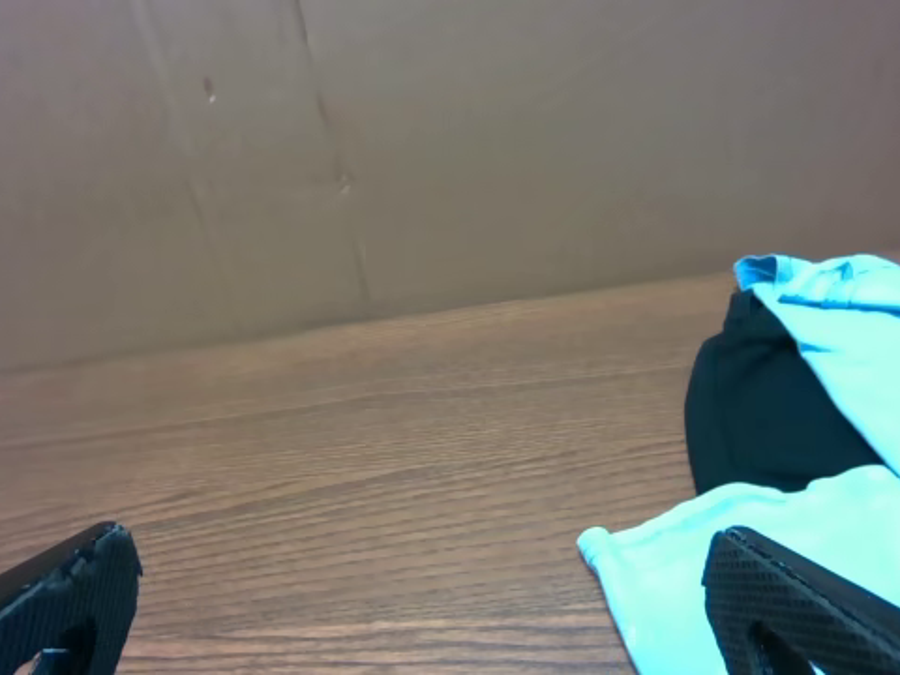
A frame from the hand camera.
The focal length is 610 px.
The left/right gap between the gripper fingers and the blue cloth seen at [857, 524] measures 0.21 m to the right.
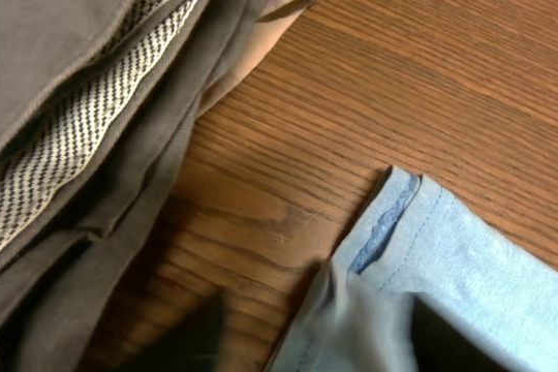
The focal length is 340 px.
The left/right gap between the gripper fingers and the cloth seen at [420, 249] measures 0.04 m to the right.
